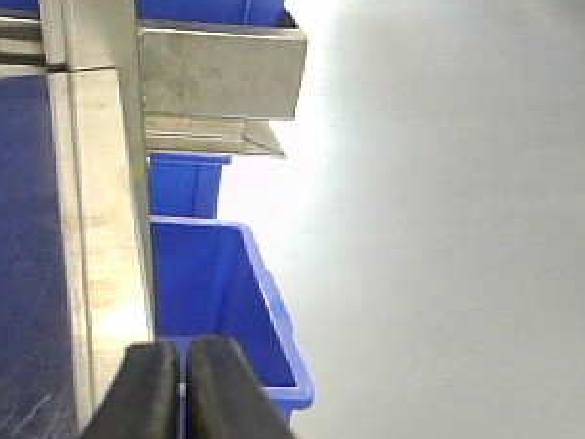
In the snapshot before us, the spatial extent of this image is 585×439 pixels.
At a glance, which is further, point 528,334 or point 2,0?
point 528,334

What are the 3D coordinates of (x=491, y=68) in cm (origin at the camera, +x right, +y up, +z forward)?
(55.7, 42.9, 275.9)

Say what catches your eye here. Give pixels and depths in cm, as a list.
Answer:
- smaller blue bin (225,300): 130.8 cm
- gray floor (522,225): 201.2 cm

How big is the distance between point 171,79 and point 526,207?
148.1cm

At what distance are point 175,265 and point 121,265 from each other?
85.8cm

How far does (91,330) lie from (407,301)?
1.41 m

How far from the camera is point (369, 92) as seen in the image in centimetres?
259.4

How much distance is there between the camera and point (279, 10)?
2.466 feet

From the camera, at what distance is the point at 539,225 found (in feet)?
6.61

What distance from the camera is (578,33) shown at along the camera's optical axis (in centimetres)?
301.0

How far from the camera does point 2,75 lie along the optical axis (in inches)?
25.27

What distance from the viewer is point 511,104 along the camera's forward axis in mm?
2550

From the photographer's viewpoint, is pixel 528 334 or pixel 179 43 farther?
pixel 528 334

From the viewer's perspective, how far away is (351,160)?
224.7 cm

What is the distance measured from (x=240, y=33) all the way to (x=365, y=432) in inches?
35.82

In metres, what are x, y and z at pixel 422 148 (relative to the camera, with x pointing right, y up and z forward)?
(0.307, 0.170, 2.306)

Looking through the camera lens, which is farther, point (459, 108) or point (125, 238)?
point (459, 108)

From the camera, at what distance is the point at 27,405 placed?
347 mm
